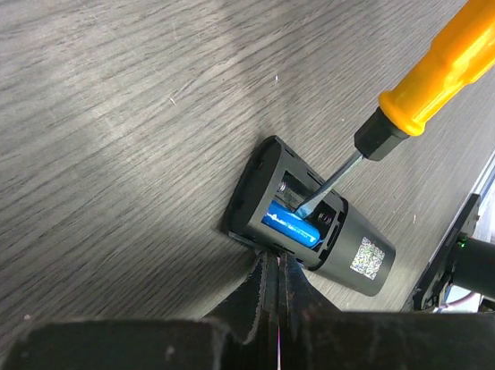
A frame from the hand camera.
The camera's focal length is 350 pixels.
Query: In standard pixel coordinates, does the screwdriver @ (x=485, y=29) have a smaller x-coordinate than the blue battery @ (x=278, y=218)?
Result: No.
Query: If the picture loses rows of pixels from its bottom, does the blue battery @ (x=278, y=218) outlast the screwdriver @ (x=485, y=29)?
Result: No.
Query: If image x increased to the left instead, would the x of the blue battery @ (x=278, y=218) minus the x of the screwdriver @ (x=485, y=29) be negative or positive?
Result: Positive.
